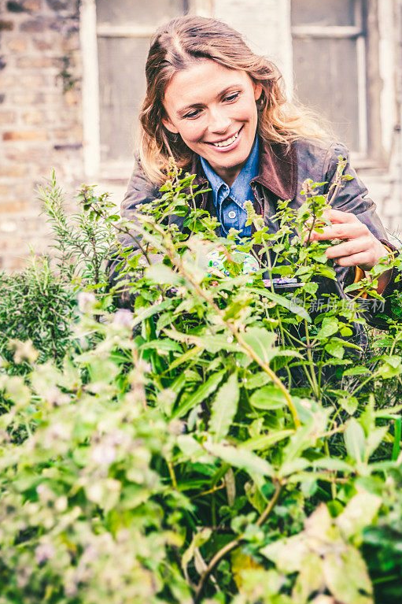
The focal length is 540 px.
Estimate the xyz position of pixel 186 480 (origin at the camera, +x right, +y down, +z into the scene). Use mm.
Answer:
(-17, 213, 645)

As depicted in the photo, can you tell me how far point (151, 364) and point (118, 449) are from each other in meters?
0.33

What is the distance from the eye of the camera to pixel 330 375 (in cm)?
109

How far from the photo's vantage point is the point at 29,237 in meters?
4.12

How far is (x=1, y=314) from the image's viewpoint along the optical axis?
101cm

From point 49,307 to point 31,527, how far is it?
1.53 feet

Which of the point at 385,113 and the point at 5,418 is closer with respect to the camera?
the point at 5,418

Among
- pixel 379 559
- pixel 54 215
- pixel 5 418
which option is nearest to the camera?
pixel 379 559

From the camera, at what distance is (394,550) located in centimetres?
46

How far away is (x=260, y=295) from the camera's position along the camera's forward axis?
95cm

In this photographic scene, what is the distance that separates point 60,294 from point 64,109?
3.51 meters

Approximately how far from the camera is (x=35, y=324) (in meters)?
1.02

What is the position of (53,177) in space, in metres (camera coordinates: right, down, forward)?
(-0.31, -0.26, 1.13)

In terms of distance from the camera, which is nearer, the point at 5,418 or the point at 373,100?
the point at 5,418

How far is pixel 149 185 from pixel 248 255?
799 millimetres

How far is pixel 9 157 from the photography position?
13.4ft

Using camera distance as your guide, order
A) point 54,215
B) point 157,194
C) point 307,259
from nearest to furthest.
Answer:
1. point 307,259
2. point 54,215
3. point 157,194

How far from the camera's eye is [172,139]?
6.47ft

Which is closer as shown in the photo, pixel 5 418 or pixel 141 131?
pixel 5 418

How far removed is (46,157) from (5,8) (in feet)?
3.59

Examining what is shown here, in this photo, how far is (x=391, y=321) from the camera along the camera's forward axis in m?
0.98

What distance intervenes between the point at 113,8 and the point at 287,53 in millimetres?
1455

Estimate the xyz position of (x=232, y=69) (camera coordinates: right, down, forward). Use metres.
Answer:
(0.10, -0.72, 1.68)
